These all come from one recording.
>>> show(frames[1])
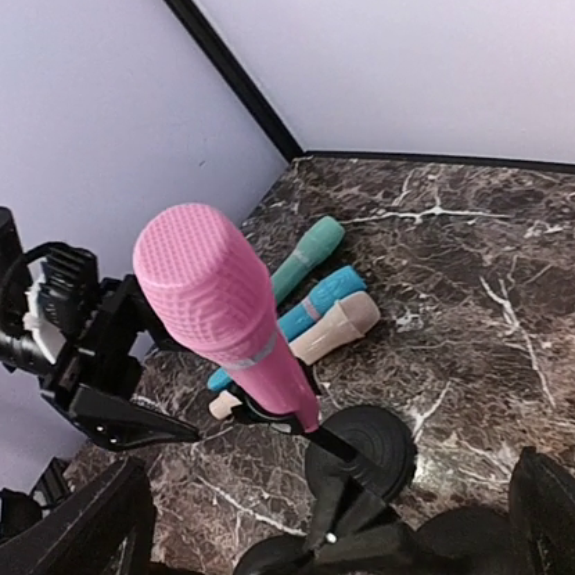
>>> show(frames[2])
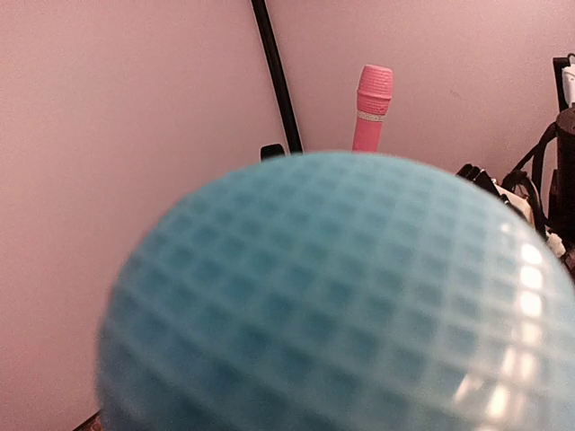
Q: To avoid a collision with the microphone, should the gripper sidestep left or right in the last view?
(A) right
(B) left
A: (B) left
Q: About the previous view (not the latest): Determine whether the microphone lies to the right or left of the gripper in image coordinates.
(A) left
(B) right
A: (A) left
